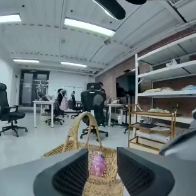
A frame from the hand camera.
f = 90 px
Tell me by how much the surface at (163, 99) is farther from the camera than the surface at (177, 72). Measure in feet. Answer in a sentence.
Depth-wise, the surface at (163, 99) exceeds the surface at (177, 72) by 1.7 feet.

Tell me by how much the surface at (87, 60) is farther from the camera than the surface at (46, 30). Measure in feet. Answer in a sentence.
Depth-wise, the surface at (87, 60) exceeds the surface at (46, 30) by 7.6 feet.

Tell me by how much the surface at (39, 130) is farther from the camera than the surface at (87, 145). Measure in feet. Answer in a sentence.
Depth-wise, the surface at (39, 130) exceeds the surface at (87, 145) by 6.2 feet.

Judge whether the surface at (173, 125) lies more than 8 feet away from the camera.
Nope.

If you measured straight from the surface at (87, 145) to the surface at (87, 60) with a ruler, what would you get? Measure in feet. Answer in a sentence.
The surface at (87, 145) and the surface at (87, 60) sit about 15.7 feet from each other.

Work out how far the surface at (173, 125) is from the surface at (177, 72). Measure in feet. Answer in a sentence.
The vector from the surface at (173, 125) to the surface at (177, 72) has a length of 3.6 feet.

